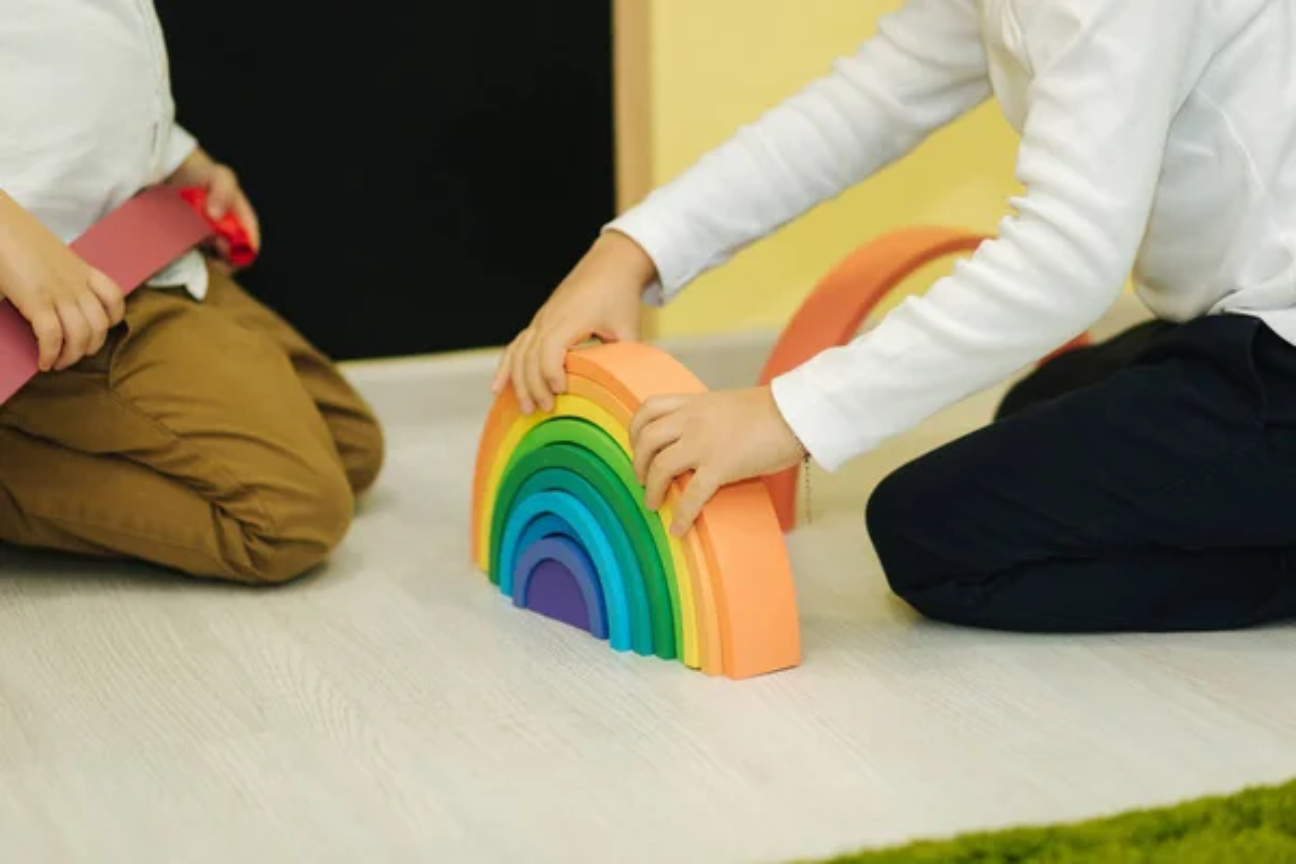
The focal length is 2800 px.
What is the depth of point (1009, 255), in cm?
162.0
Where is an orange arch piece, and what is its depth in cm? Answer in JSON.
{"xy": [713, 543], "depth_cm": 164.5}
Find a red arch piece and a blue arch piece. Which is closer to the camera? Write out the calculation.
Red arch piece: pixel (852, 312), depth: about 195.1 cm
Blue arch piece: pixel (612, 541), depth: about 171.8 cm
Depths: 171.8 < 195.1
Closer to the camera: blue arch piece
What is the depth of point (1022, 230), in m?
1.618
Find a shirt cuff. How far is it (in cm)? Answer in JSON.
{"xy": [659, 251], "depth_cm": 182.9}
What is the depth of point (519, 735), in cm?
159.1
